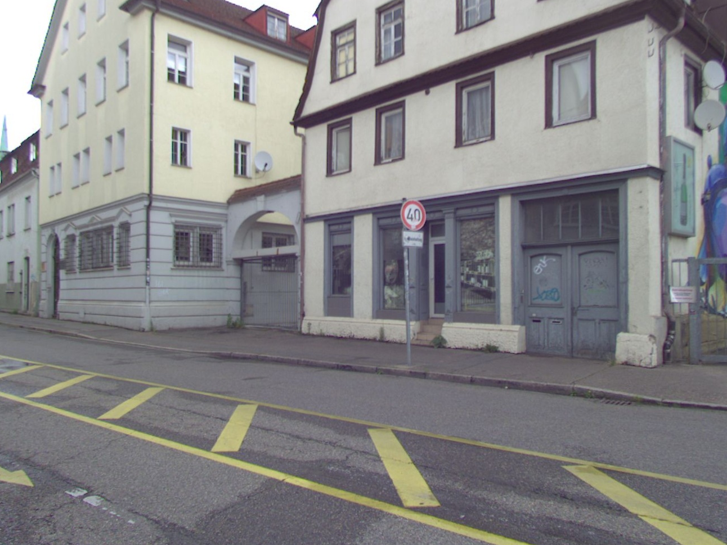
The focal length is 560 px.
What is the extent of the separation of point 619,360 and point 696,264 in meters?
2.29

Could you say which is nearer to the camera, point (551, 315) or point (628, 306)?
point (628, 306)

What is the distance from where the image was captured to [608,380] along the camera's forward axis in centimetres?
940

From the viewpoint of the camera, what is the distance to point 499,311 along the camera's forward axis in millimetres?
12935

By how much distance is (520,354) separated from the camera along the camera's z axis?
12330 millimetres

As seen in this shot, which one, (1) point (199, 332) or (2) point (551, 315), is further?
(1) point (199, 332)

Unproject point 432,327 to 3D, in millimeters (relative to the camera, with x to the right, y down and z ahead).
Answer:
(1760, 1375, 14489)

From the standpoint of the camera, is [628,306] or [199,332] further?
[199,332]

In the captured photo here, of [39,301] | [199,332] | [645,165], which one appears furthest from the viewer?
[39,301]

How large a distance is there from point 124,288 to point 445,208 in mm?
12169

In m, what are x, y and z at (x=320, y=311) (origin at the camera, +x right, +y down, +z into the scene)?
(-1.32, 1.15, 16.98)

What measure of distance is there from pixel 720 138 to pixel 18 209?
104ft

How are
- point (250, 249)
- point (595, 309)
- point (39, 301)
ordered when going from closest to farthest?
point (595, 309) → point (250, 249) → point (39, 301)

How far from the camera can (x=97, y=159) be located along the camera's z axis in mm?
21332

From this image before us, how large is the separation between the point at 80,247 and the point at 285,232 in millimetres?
8681

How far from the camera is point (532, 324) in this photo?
12.6 m

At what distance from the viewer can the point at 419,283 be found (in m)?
14.7

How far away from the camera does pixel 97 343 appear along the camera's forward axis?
16148mm

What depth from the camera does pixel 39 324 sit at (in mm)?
22581

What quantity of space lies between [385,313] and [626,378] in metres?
6.82

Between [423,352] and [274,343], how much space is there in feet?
14.9

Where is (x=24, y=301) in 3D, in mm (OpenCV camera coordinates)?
(-17965, 1489, 28745)

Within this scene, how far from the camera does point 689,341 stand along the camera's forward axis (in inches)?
462
